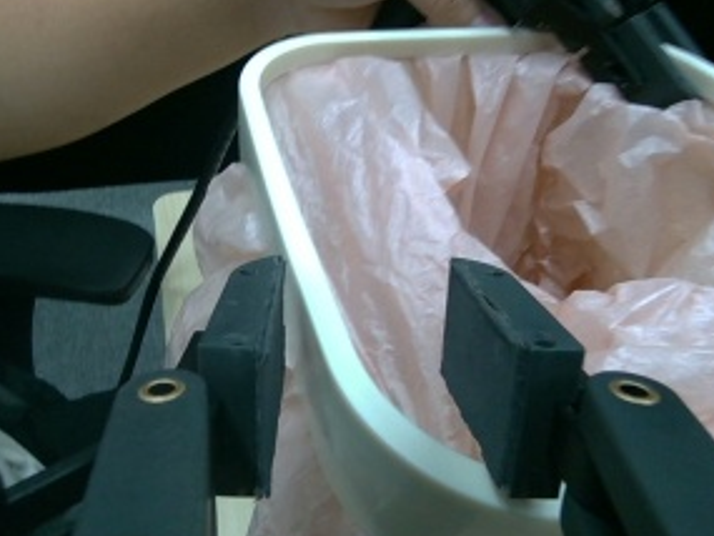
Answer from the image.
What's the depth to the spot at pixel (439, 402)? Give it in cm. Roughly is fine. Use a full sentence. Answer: The camera sees the spot at pixel (439, 402) at a depth of 10 centimetres.
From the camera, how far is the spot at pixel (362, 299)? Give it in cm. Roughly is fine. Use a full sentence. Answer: The spot at pixel (362, 299) lies at roughly 13 centimetres from the camera.
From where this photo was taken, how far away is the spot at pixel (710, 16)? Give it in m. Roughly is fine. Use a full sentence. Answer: The spot at pixel (710, 16) is at a depth of 1.42 metres.
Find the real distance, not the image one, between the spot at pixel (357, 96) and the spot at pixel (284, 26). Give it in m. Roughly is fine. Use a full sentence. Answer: distance from the spot at pixel (357, 96) to the spot at pixel (284, 26) is roughly 0.15 metres
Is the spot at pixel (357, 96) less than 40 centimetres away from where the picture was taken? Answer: Yes.
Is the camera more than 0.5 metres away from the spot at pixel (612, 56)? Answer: No.
